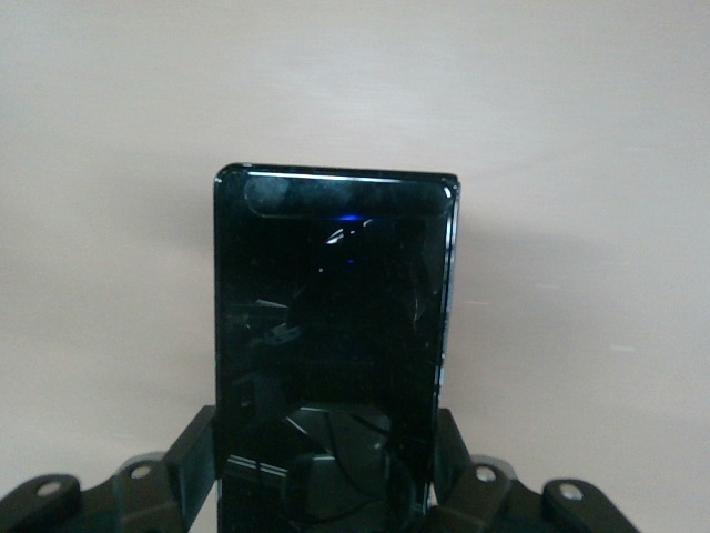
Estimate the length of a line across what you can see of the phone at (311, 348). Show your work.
True size ≈ 7.0 cm
Edge pixels: (216, 348), (443, 348)
Size in pixels = 443 - 216 = 227 px
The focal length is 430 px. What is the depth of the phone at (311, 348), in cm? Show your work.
Distance = focal length * true size / size in pixels = 430 * 7.0 / 227 = 13.3 cm
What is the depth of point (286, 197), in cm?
12.2
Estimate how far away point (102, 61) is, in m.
0.195
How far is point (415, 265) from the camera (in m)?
0.125
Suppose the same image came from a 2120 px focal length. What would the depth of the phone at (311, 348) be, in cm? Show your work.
Distance = focal length * true size / size in pixels = 2120 * 7.0 / 227 = 65.4 cm
